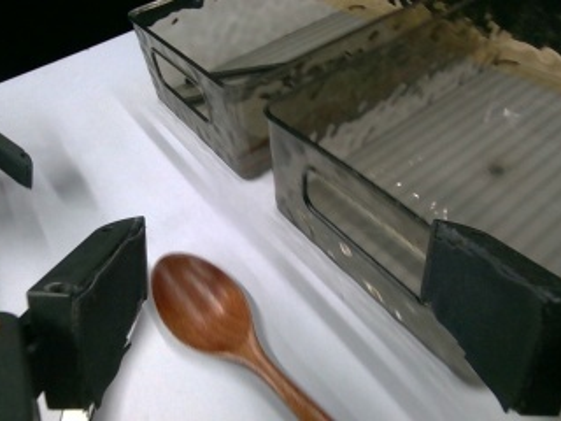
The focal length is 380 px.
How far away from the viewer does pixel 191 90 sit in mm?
277

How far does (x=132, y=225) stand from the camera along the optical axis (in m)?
0.08

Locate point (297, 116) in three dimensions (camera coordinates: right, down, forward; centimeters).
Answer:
(0.9, -5.3, 21.9)

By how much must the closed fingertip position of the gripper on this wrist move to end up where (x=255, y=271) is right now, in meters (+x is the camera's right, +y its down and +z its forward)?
(-0.014, 0.029, 0.110)

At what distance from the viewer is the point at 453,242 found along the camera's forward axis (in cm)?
8.7

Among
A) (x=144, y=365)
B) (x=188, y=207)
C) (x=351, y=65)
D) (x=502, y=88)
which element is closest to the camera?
(x=144, y=365)

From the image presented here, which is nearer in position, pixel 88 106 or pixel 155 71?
pixel 155 71

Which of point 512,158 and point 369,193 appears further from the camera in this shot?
point 512,158

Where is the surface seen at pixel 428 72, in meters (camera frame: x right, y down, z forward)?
(0.109, -0.102, 0.293)

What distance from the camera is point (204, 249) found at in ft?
0.77

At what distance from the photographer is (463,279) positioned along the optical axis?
8.4 cm

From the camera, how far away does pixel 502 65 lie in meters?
0.34

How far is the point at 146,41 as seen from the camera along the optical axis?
280 millimetres

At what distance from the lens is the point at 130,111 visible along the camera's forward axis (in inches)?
13.31

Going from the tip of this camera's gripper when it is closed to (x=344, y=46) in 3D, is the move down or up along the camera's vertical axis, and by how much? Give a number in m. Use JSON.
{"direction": "up", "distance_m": 0.110}

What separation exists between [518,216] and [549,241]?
21mm

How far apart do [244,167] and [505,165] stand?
173mm

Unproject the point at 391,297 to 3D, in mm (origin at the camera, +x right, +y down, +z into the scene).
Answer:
(54, 42, 191)

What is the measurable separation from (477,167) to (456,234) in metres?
0.20

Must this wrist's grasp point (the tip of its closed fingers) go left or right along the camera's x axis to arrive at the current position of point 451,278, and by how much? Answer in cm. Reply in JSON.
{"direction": "right", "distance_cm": 3.9}

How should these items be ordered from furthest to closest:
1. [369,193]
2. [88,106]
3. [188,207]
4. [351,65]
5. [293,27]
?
1. [293,27]
2. [88,106]
3. [188,207]
4. [351,65]
5. [369,193]

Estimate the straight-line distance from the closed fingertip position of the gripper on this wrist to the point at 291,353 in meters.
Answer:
0.10

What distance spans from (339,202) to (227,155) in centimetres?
8.7

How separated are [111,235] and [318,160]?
116 millimetres

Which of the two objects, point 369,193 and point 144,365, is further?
point 144,365

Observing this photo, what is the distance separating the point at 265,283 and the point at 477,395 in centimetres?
11.2

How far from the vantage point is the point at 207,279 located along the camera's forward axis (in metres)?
0.20
